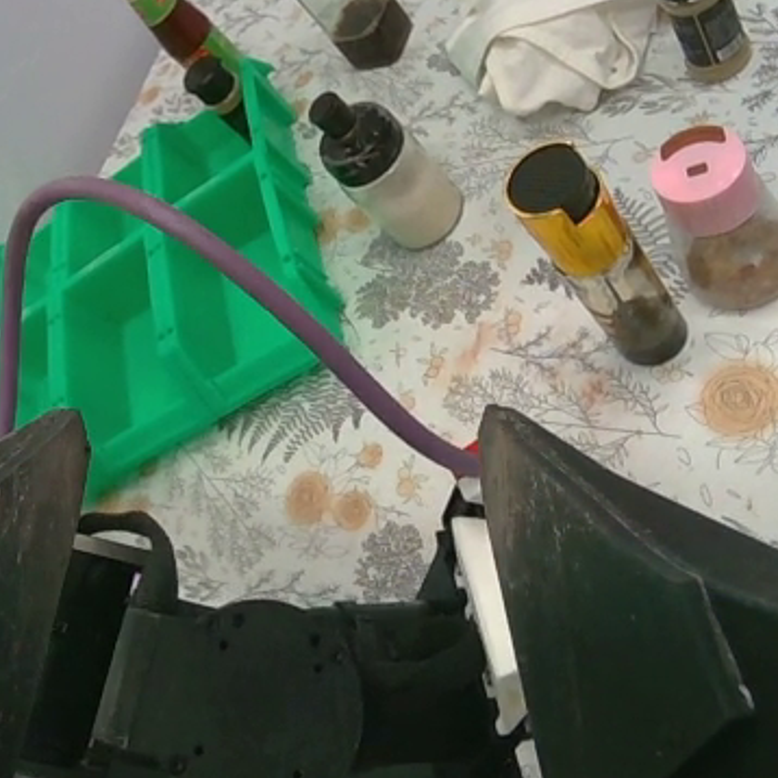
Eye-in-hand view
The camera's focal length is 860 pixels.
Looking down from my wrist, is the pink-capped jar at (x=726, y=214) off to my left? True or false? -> False.
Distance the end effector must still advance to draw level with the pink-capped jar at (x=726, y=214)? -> 0.234 meters.
